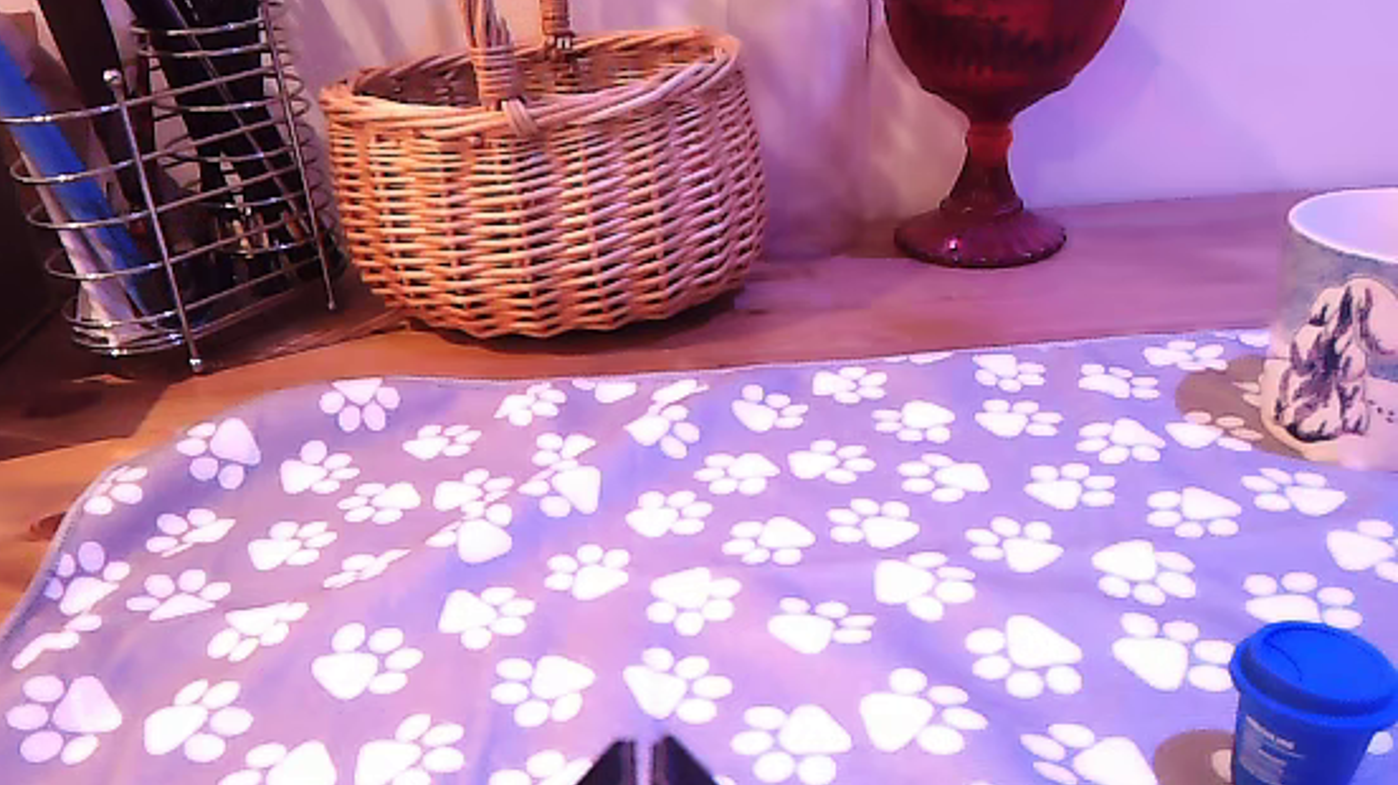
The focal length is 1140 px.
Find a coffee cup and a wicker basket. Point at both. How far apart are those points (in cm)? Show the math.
Coffee cup: at (1348, 325), depth ≈ 39.7 cm
Wicker basket: at (550, 170), depth ≈ 51.5 cm
Difference in the image plane ≈ 29.4 cm
Depth difference = 51.5 − 39.7 = 11.8 cm
Distance = √(difference in the image plane² + depth difference²) = √(29.4² + 11.8²) = 31.7 cm
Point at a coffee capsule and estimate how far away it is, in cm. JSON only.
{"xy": [1303, 715], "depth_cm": 26.5}
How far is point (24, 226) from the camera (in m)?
0.644
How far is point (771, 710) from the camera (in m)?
0.333
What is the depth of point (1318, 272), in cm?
40.0
